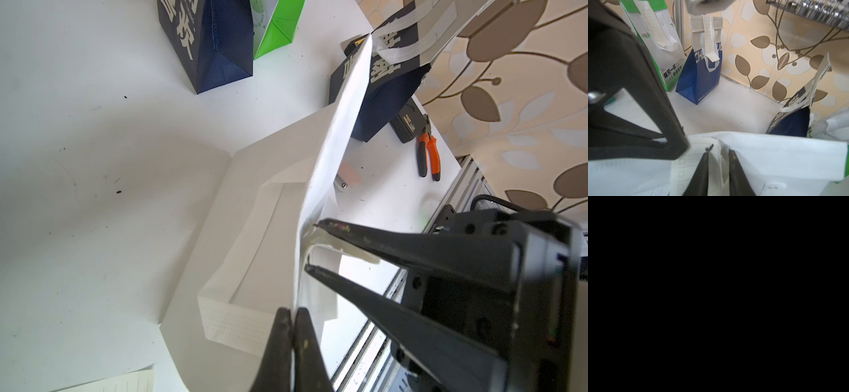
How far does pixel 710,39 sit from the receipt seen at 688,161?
36.3 centimeters
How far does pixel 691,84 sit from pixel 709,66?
9.3 centimeters
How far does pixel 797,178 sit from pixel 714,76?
40.4 centimeters
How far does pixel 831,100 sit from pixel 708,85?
52.2 centimeters
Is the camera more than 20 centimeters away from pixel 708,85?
yes
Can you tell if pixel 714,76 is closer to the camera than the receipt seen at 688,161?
no
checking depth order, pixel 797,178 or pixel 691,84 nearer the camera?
pixel 797,178
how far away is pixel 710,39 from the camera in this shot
37.1 centimeters
